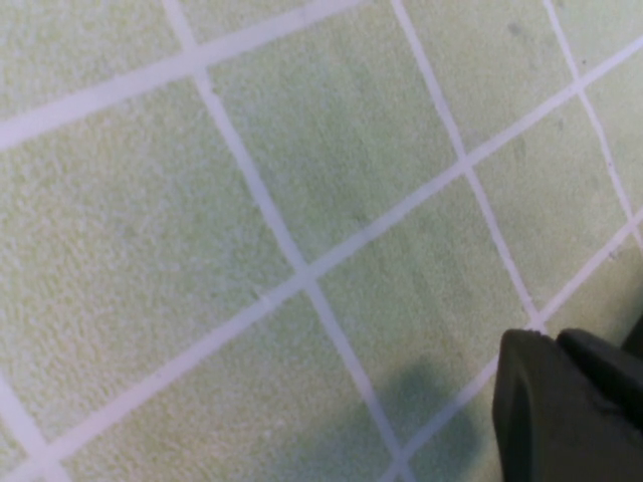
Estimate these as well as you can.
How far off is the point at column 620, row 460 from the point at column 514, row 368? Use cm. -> Approximately 3.2 cm
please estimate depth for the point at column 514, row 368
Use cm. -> Approximately 10.3 cm
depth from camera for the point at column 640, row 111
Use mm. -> Approximately 261 mm
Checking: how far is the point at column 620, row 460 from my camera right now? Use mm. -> Approximately 71 mm
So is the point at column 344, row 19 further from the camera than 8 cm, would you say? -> Yes
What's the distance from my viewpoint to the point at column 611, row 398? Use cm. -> Approximately 8.8 cm
